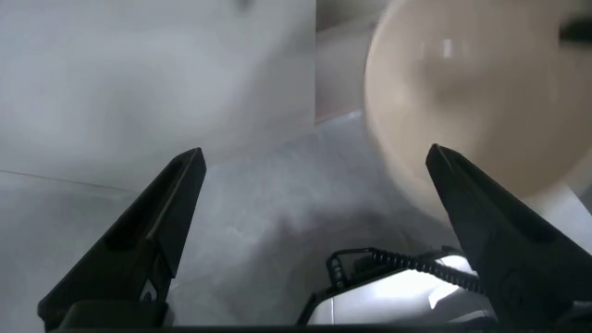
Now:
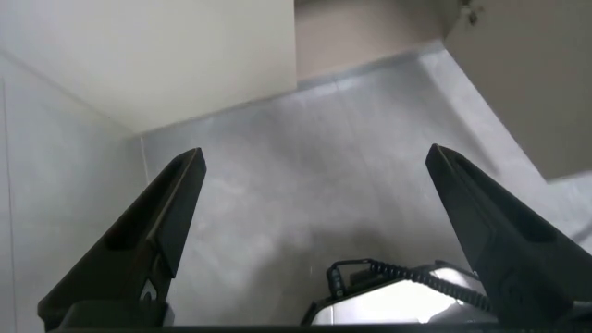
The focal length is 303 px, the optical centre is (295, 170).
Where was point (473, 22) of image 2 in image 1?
hidden
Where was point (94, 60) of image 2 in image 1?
[99, 154]
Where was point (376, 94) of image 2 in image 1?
hidden
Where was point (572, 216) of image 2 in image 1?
out of view
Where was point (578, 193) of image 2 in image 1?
out of view
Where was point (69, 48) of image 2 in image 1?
[70, 152]
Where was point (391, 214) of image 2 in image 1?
hidden
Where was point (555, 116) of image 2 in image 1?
out of view
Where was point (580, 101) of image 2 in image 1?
out of view
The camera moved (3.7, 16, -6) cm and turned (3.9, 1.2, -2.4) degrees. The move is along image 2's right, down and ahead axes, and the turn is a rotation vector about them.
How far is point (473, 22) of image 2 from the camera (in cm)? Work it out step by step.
Match in image 1: hidden, so can't triangulate
Depth ≈ 61.8 cm
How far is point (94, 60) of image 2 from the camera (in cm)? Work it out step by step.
Match in image 1: (99, 154)
Lens distortion: small
Corrected for the turn = (99, 154) rotated by (-3.9, -1.2, 2.4) degrees = (91, 166)
Disparity in y = 166 - 60 = 106 px
Pixels from centre = 166 - 170 = -4 px
Depth = (focal length × move down - pixels from centre × move ahead) / disparity = (303 × 16 - (-4) × (-6)) / 106 = (4848 - 24) / 106 = 4824 / 106 = 45.5 cm
